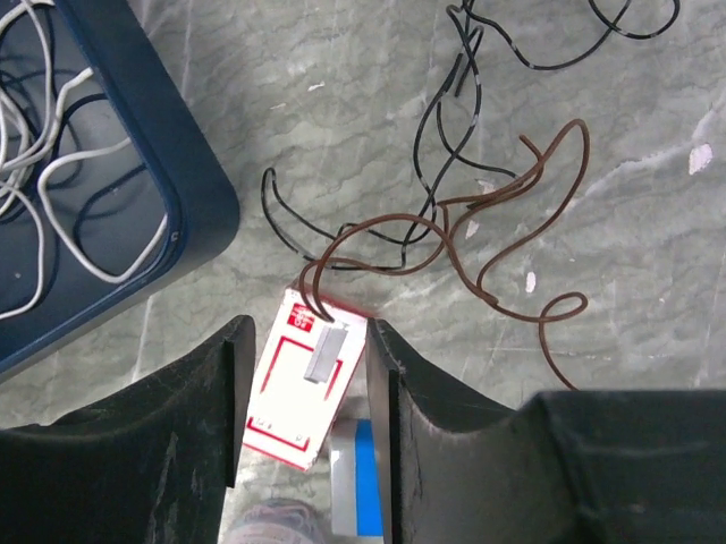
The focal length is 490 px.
<question>For the log: distance between the spot at pixel (553, 122) and the spot at pixel (668, 96), in cm? Round it.</question>
<answer>About 4 centimeters apart.</answer>
<question>For the log: distance between the spot at pixel (512, 109) and the spot at pixel (329, 292), in cm? Round it.</question>
<answer>About 10 centimeters apart.</answer>
<question>For the log: distance between the spot at pixel (224, 234) and the spot at pixel (464, 264), in cm? Round it.</question>
<answer>About 10 centimeters apart.</answer>
<question>What depth does the camera see the spot at pixel (464, 264) at, in cm? Round it.</question>
<answer>Somewhere near 20 centimeters.</answer>
<question>How much distance separates the camera from the spot at pixel (224, 234), in cm? Round it.</question>
<answer>19 centimeters or so.</answer>
<question>Let me know the depth of the spot at pixel (512, 109). (in cm) Round it.</question>
<answer>Estimated at 19 centimeters.</answer>
<question>From the camera, how far is the spot at pixel (329, 292), in cm? Round it.</question>
<answer>Around 21 centimeters.</answer>
<question>Tell me if the spot at pixel (553, 122) is nearer to the camera than 10 centimeters. True or false?</question>
<answer>False.</answer>
